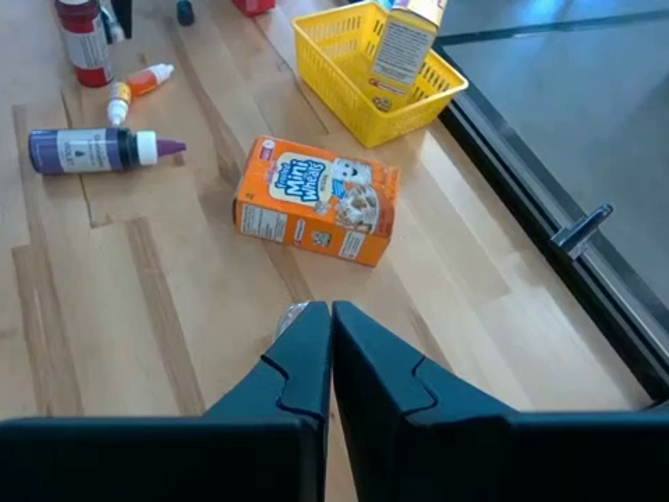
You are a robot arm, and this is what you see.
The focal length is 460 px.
- Before the grasp: does the orange box fit within a 20 centimeters grip aperture? (Y/N)
- Y
- Before the grasp: does the tiny bottle near column 67, row 151 fit within a 8 centimeters grip aperture? (Y/N)
- Y
- Length of the orange box (longest side)? No need to be exact.
- 12 centimeters
- Measure longest side of the tiny bottle near column 67, row 151. No need to be exact.
- 12 centimeters
